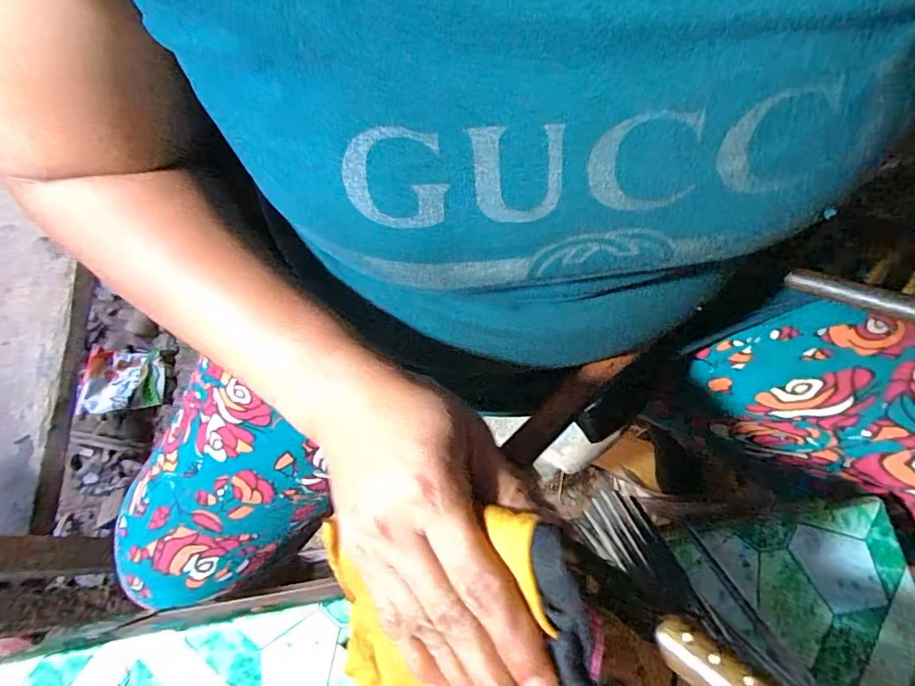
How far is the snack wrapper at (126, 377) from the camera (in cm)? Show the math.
Endpoints: (80, 381), (166, 381)
Real size ≈ 15.5 cm
Size in the image = 166 - 80 = 86 px
Focal length ≈ 510 px
Depth = focal length * real size / size in the image = 510 * 15.5 / 86 = 91.9 cm
